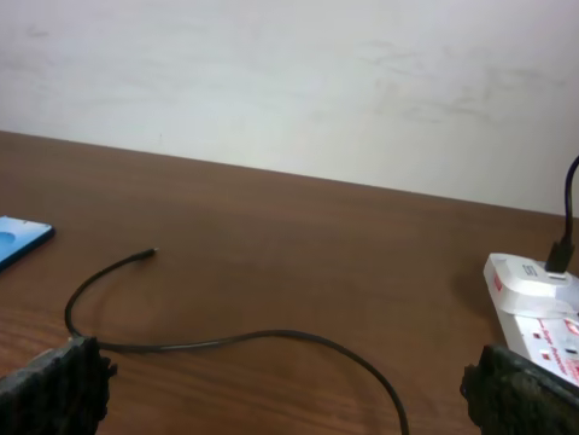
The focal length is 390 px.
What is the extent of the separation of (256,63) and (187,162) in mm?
198

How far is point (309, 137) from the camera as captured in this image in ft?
1.99

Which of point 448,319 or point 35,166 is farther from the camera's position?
point 35,166

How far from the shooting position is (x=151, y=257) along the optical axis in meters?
0.41

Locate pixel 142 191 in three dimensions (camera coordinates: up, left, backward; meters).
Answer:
(0.036, 0.204, -0.547)

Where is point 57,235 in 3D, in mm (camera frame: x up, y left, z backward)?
(-19, 260, -438)

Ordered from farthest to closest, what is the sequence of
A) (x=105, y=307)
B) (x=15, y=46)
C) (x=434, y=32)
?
1. (x=15, y=46)
2. (x=434, y=32)
3. (x=105, y=307)

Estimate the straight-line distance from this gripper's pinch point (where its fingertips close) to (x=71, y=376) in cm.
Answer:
4.8

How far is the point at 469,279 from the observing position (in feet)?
1.39

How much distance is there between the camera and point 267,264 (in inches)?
16.60

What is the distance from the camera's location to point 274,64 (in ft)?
1.86

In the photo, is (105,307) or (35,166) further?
(35,166)

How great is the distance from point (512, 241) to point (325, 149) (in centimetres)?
29.1

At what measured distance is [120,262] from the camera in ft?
1.30

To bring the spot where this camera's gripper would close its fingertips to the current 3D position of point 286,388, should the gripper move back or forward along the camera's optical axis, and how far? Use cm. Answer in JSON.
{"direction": "forward", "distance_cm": 19.2}

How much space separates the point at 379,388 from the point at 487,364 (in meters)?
0.23

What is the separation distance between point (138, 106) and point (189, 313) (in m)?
0.43

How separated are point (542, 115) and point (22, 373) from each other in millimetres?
624

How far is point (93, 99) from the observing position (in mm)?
651

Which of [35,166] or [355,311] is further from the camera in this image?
[35,166]

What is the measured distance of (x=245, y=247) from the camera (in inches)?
17.59

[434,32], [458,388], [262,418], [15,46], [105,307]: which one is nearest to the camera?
[262,418]

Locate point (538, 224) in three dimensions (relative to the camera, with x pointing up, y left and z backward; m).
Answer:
(-0.009, -0.356, -0.553)

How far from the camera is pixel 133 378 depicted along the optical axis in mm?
284

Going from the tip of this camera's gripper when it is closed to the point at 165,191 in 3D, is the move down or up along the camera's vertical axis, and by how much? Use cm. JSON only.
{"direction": "up", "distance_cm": 7.1}

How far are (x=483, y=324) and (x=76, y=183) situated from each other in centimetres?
54.0

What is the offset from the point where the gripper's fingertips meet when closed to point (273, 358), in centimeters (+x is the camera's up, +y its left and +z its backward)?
(-7.7, 1.3, -21.5)
